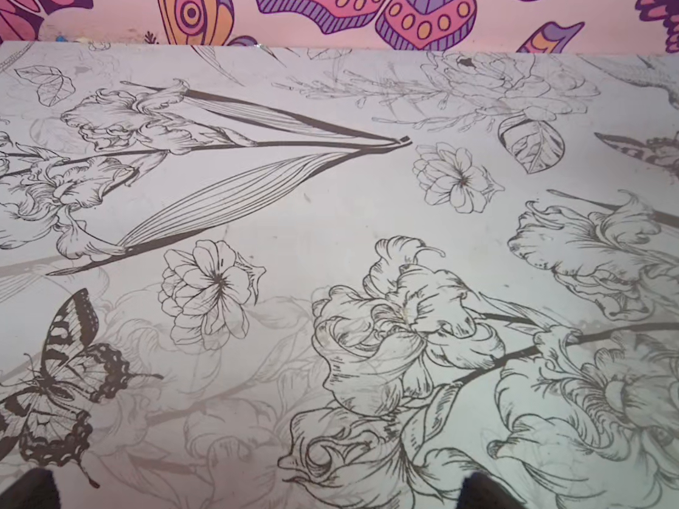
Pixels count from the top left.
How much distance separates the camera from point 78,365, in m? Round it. around 0.17 m
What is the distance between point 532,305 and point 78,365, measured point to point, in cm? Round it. around 23 cm
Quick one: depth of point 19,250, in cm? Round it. around 20 cm
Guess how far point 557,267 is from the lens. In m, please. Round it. around 0.25 m
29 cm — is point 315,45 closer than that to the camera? no
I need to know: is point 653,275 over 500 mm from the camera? no
